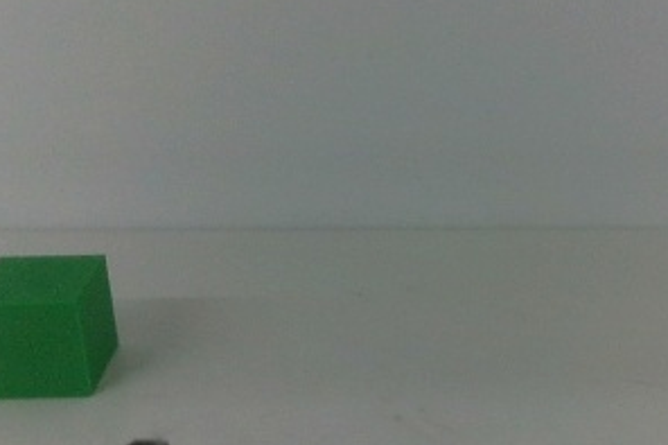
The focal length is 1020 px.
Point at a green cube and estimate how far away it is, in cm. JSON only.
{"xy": [37, 328], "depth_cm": 46.4}
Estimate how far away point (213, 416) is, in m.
0.464
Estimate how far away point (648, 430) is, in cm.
45.2
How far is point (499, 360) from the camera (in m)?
0.510
